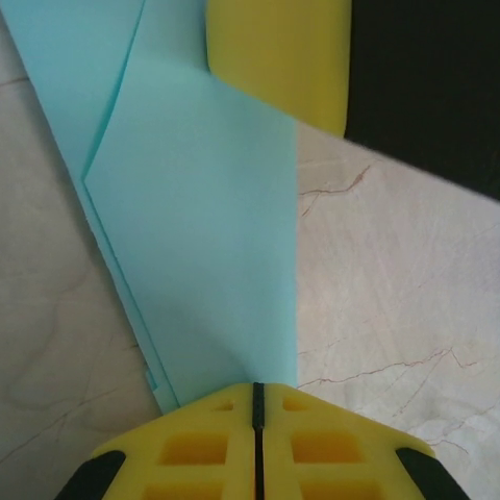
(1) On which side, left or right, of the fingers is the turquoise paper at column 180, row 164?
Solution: left
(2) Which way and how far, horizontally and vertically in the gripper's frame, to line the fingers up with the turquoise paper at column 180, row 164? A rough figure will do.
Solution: 1cm left; 5cm up
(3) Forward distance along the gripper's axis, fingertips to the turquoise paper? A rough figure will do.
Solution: about 1cm
